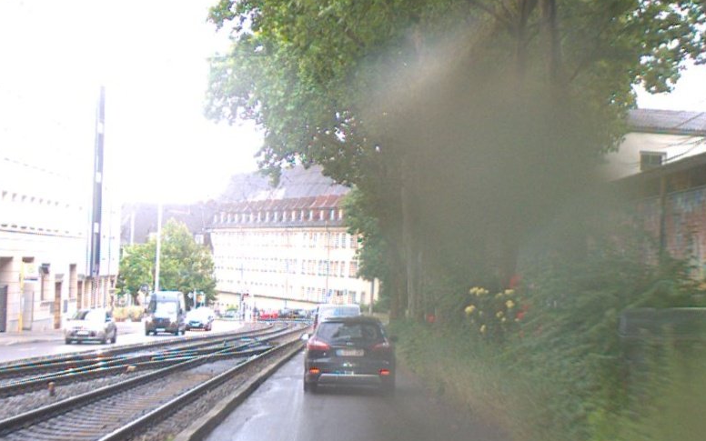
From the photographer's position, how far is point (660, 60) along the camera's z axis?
31.7 m

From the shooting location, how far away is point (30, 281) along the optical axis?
76.7 meters

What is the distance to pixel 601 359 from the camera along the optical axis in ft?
50.5

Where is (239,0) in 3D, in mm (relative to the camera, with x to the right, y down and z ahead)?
(-3484, -6458, 45675)

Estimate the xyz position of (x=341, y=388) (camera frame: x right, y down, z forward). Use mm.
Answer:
(-230, 3252, 29606)

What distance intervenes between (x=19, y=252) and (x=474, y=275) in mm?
45347

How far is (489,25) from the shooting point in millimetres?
35676

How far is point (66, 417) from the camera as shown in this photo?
21.4 meters

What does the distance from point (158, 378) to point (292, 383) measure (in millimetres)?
3127

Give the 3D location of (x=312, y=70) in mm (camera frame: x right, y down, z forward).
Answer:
(-1354, -4729, 49063)

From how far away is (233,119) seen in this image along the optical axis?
77.3m

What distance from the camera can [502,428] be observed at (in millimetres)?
18372

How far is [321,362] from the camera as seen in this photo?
91.4ft

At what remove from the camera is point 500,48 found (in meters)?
33.1
